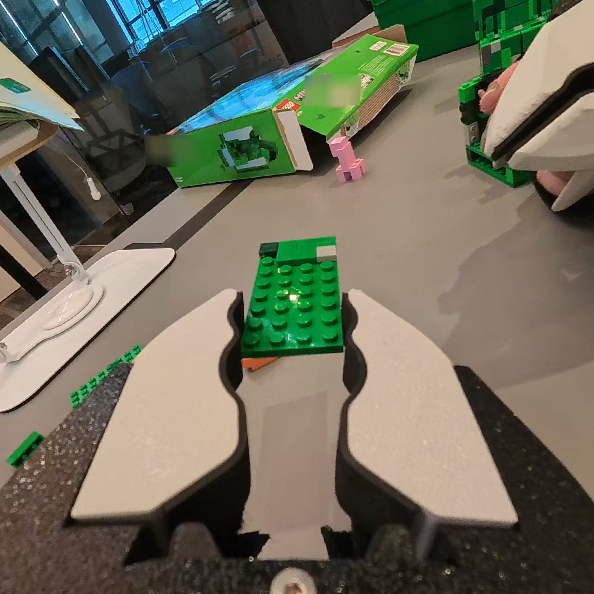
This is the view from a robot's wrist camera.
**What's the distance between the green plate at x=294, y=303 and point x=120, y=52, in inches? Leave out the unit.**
229.2

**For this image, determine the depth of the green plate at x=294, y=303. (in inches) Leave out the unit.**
5.3

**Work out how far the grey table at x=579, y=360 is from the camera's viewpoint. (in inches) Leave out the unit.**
6.5

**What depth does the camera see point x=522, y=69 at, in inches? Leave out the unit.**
5.6

